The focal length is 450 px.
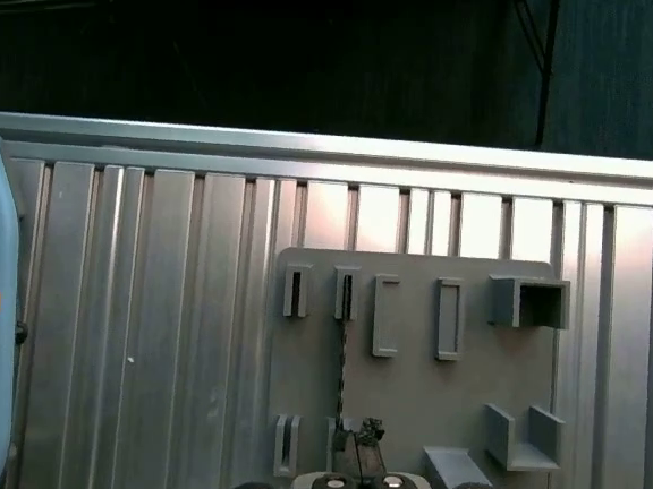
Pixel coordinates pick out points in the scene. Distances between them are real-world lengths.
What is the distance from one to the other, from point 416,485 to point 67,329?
12.28 inches

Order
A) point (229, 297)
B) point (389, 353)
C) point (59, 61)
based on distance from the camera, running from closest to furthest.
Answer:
point (389, 353) → point (229, 297) → point (59, 61)

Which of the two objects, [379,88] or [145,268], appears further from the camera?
[379,88]

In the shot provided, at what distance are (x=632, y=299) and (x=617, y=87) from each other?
1.158 m

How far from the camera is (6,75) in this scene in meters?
1.211

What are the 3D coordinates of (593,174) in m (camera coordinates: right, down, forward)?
(0.208, -0.054, 0.350)

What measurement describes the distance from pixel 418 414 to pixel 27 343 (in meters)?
0.301

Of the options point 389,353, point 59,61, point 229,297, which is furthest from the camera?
point 59,61

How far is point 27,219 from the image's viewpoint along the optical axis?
0.342 meters

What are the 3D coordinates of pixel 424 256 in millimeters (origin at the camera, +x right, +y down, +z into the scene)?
(73, 9, 337)

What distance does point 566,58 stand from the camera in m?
1.244

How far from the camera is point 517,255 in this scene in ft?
1.130

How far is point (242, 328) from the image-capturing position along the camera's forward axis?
33.8cm

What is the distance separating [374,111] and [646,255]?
37.10 inches

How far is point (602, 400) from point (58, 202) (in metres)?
0.445

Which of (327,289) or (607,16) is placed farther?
(607,16)

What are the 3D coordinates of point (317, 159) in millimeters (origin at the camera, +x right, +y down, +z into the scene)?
(-7, -67, 354)

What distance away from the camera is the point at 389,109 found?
3.965ft

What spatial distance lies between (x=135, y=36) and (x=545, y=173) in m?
1.214

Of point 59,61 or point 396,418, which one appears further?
point 59,61

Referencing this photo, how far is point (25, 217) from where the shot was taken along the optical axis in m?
0.342

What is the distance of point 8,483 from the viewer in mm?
328

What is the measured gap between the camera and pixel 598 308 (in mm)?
342
